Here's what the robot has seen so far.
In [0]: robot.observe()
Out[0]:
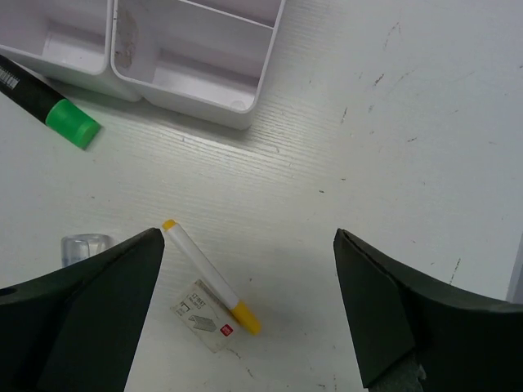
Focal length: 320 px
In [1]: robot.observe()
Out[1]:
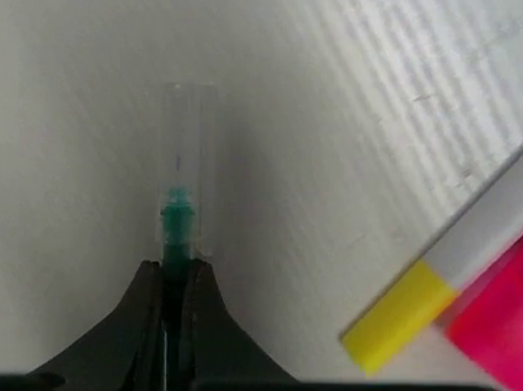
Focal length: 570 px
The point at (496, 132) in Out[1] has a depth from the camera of 14.2 centimeters.
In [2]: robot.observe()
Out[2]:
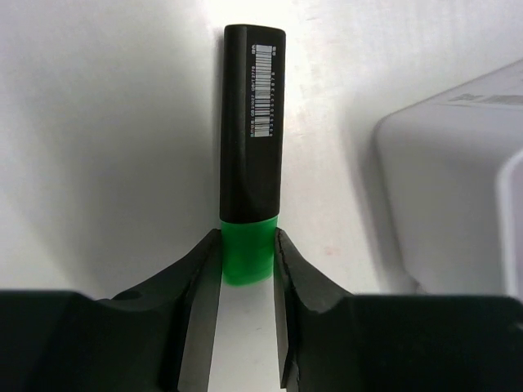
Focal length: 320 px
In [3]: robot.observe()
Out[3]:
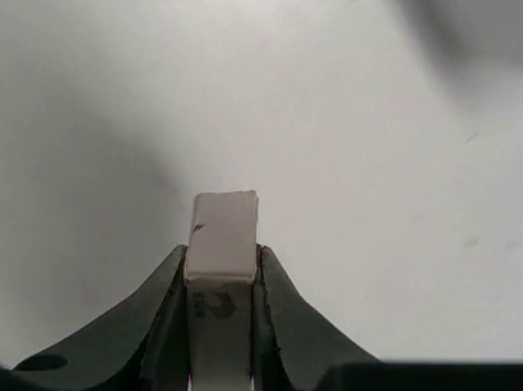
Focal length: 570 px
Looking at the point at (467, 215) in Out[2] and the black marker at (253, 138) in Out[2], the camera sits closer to the point at (467, 215) in Out[2].
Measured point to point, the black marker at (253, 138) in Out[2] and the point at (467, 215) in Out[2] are 7.7 centimeters apart.
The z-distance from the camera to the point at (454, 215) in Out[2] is 10.9 centimeters.
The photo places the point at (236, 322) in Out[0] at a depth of 26.8 centimeters.
